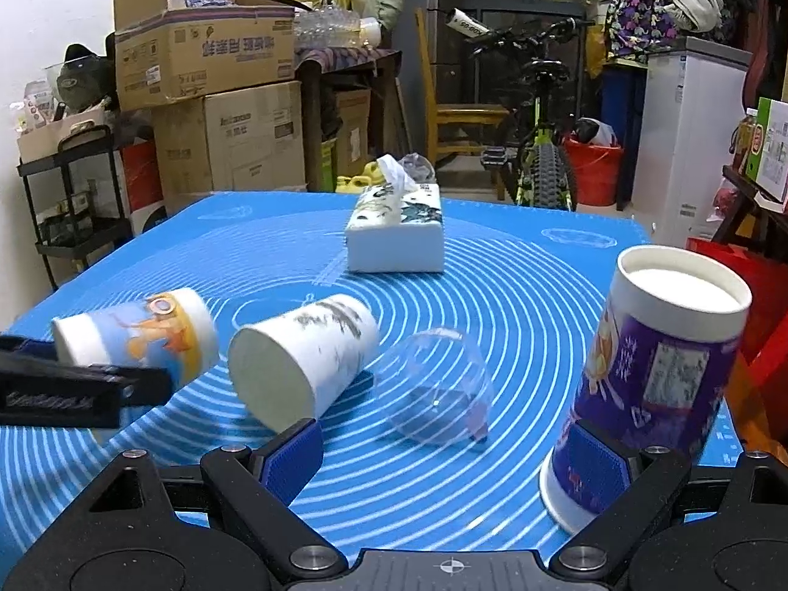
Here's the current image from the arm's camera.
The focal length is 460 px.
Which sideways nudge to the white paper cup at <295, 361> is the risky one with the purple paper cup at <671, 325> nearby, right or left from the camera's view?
right
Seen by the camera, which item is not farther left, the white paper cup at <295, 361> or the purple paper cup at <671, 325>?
the purple paper cup
